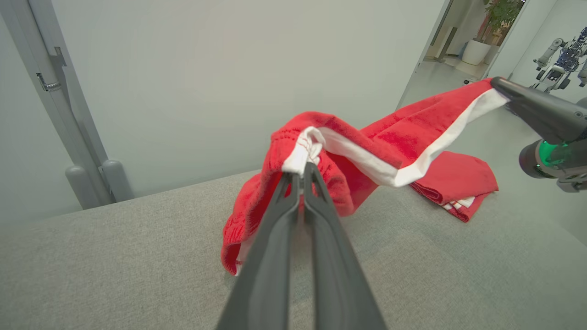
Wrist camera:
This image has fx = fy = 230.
Question: Quick one: how much further out is the spot at pixel (116,136) than the spot at pixel (153,267)?
Answer: About 0.240 metres.

Question: At which pixel can you see a folded red cloth, and how far away, in m? If it isn't there, say "missing".
Answer: (459,181), 0.394 metres

